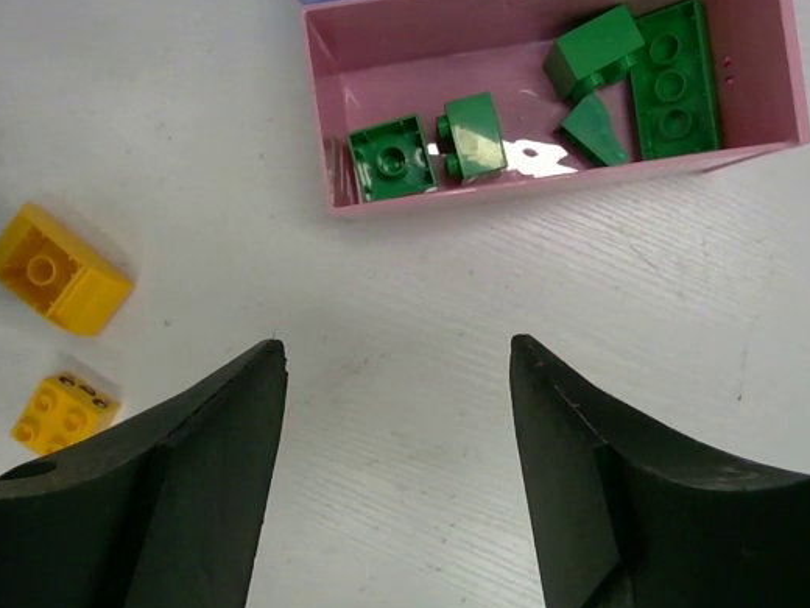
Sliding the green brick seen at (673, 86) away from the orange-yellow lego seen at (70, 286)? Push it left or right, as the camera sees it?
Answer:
Right.
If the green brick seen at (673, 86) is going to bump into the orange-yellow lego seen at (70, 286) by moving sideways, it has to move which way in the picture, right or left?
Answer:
Left.
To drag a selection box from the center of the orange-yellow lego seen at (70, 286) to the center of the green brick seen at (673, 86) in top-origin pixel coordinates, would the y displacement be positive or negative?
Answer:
Negative.
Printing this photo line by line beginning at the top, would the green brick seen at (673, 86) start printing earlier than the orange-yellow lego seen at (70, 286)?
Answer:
Yes.
